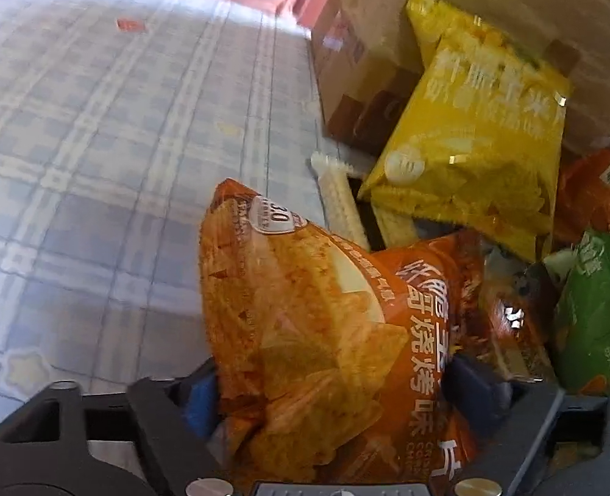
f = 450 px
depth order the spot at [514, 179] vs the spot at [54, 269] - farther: the spot at [514, 179]
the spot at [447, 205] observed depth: 9.3 inches
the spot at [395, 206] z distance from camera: 9.4 inches
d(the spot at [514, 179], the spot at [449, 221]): 1.7 inches
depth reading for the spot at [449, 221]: 9.3 inches
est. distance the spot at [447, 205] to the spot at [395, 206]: 1.1 inches
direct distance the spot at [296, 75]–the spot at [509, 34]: 7.2 inches
